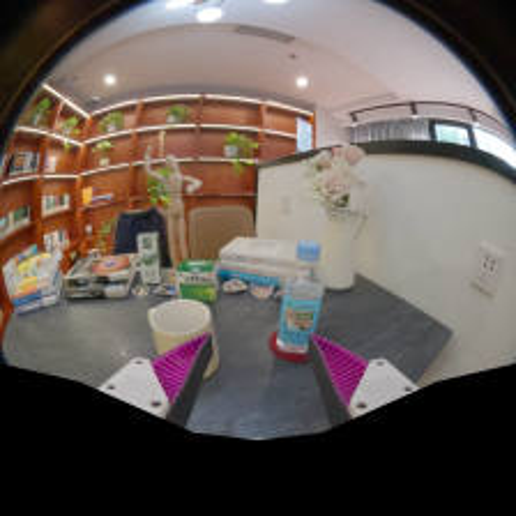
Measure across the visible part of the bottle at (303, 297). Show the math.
Actual size ≈ 4.9 cm
Edges: (284, 295), (321, 300)
Size in the image = √((321 − 284)² + (300 − 295)²) = 37 px
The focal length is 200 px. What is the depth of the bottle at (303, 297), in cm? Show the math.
Distance = focal length × actual size ÷ size in the image = 200 × 4.9 ÷ 37 = 26.5 cm
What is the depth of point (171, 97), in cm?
163.3
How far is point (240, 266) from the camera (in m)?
0.50
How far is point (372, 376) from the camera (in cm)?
7.4
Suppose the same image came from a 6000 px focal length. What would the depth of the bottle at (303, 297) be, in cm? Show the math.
Distance = focal length × actual size ÷ size in the image = 6000 × 4.9 ÷ 37 = 794.6 cm
